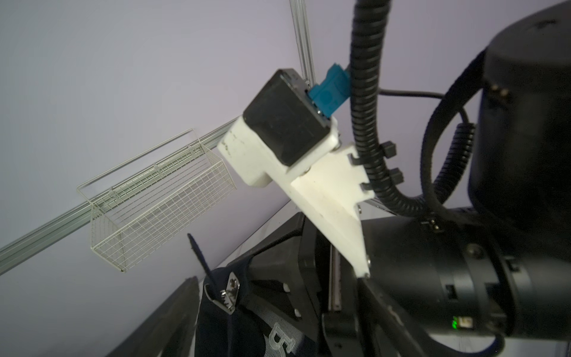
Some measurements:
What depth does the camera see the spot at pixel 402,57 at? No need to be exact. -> 19 inches
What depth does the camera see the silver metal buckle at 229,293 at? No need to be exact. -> 5 inches
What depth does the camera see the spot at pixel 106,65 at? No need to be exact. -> 15 inches
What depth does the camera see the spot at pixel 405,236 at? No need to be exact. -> 4 inches
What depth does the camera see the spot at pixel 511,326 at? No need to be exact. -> 3 inches
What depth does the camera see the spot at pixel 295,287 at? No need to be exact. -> 4 inches
